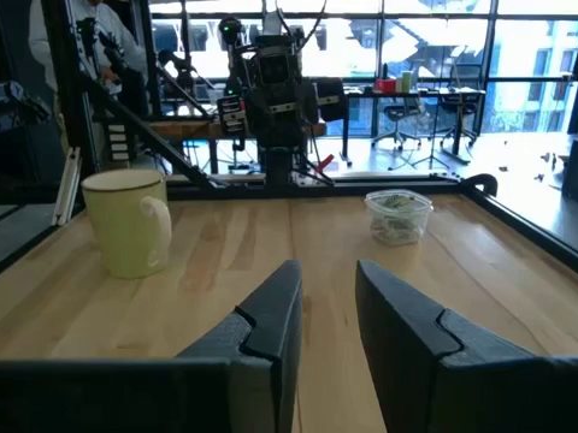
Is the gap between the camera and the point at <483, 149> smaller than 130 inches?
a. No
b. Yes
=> a
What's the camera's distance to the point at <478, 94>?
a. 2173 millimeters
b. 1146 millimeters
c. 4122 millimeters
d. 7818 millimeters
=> c
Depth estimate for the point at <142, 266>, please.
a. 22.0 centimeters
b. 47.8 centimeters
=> b
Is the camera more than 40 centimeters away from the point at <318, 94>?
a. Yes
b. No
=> a
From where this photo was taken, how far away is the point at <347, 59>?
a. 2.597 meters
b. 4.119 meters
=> b
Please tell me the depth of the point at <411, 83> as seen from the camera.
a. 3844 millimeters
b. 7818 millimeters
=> a
